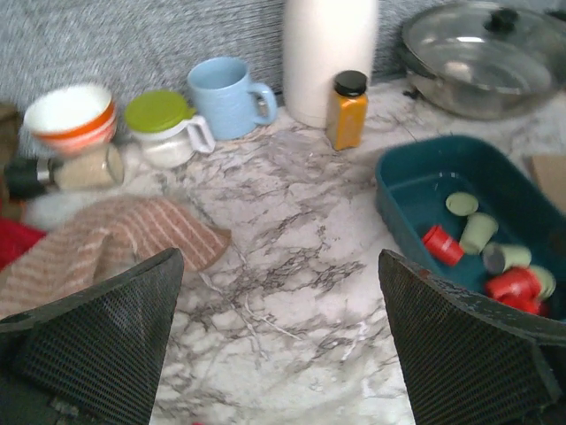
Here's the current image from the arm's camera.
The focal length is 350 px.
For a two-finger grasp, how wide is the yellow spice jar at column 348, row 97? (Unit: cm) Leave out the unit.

5.3

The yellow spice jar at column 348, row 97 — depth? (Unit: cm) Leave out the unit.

44.7

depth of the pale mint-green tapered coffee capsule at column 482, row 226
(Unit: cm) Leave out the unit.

39.4

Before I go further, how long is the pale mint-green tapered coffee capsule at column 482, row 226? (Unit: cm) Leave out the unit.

4.9

